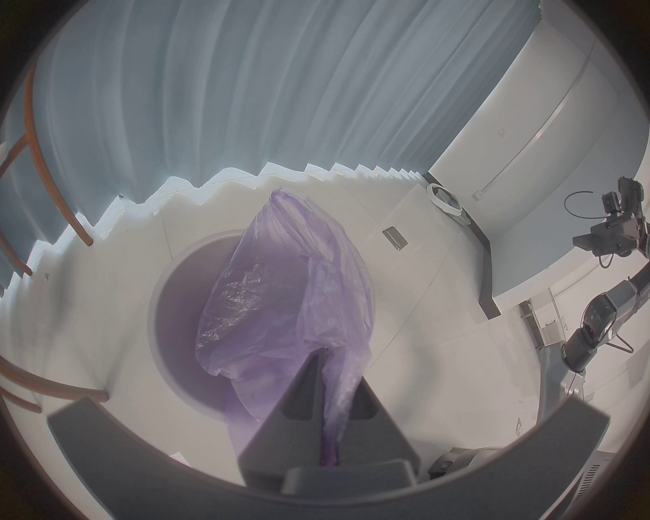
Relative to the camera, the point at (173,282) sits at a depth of 0.16 m.
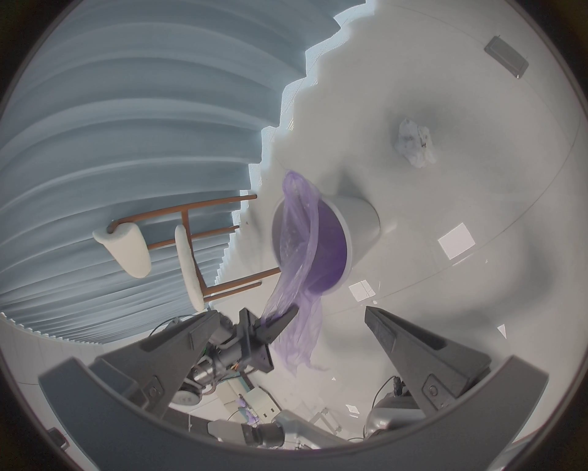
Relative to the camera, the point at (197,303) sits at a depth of 0.50 m.
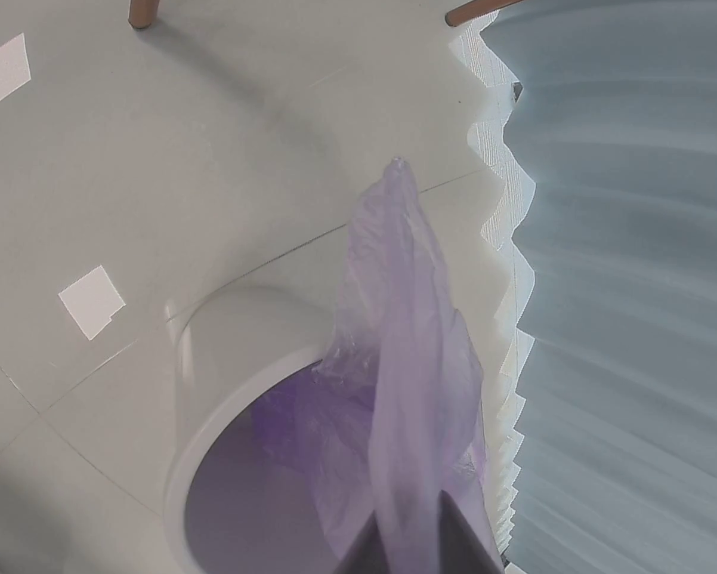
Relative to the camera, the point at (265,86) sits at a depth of 0.31 m.
